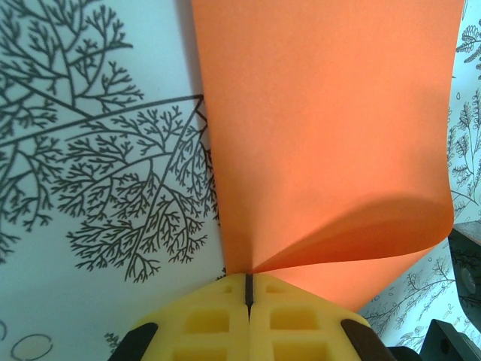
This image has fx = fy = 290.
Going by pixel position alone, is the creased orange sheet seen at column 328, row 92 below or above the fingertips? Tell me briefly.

The creased orange sheet seen at column 328, row 92 appears above the fingertips in the shot.

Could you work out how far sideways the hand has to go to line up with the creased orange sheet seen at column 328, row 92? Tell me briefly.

2.3 cm right, more or less.

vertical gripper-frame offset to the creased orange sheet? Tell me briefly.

5.8 cm up in the wrist view.

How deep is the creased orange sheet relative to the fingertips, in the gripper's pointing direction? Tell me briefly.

Something like 2.0 cm.

